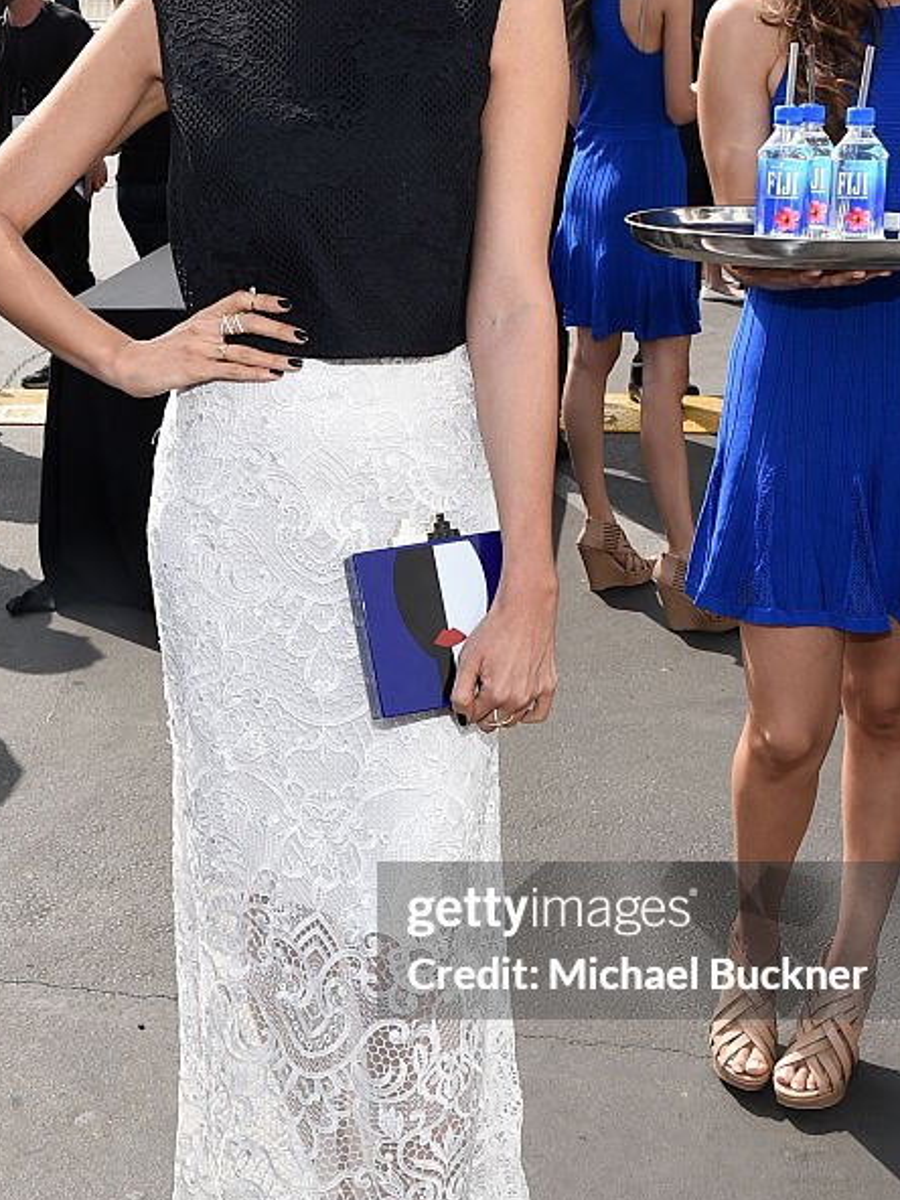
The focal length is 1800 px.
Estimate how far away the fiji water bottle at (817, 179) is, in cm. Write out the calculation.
Opposite edges: (818, 105), (819, 237)
Actual span ≈ 20.7 cm
Apparent span = √((819 − 818)² + (237 − 105)²) = 132 px
Depth = focal length × actual span / apparent span = 1800 × 20.7 / 132 = 282.3 cm
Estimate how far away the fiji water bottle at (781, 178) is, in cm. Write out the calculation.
Opposite edges: (787, 105), (778, 235)
Actual span ≈ 20.6 cm
Apparent span = √((787 − 778)² + (235 − 105)²) = 130 px
Depth = focal length × actual span / apparent span = 1800 × 20.6 / 130 = 285.2 cm
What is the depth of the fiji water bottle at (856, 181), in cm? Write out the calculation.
Opposite edges: (863, 106), (858, 238)
Actual span ≈ 20.3 cm
Apparent span = √((863 − 858)² + (238 − 106)²) = 132 px
Depth = focal length × actual span / apparent span = 1800 × 20.3 / 132 = 276.8 cm
